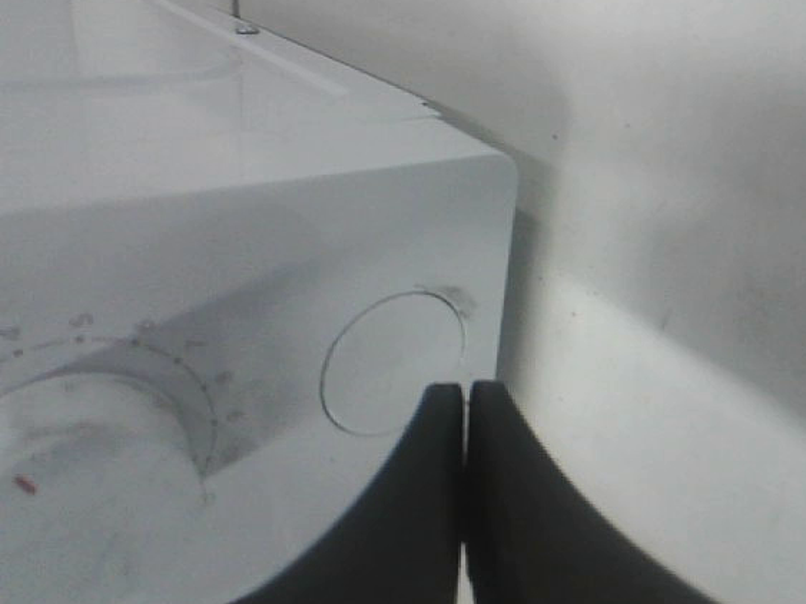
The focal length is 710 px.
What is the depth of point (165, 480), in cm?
11.7
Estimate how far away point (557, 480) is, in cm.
8.7
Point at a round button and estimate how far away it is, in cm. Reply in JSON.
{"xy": [403, 345], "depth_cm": 15.7}
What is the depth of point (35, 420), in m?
0.108
